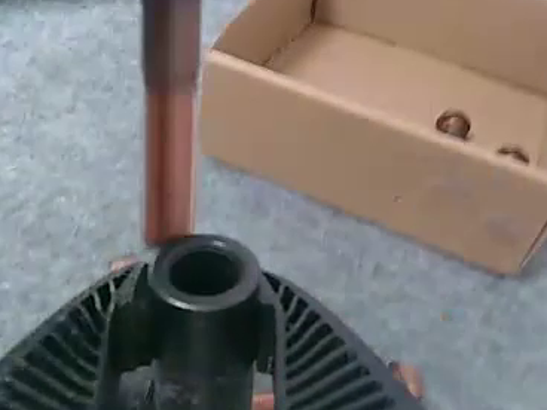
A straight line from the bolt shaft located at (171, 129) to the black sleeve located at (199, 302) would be 2.9 cm long.
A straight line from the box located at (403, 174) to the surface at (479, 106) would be 15.1 cm long.
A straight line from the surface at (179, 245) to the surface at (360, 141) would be 22.7 cm long.
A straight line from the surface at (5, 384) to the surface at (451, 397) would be 24.8 cm long.
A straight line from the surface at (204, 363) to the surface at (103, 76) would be 34.2 cm long.
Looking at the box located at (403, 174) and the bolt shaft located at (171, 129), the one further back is the box.
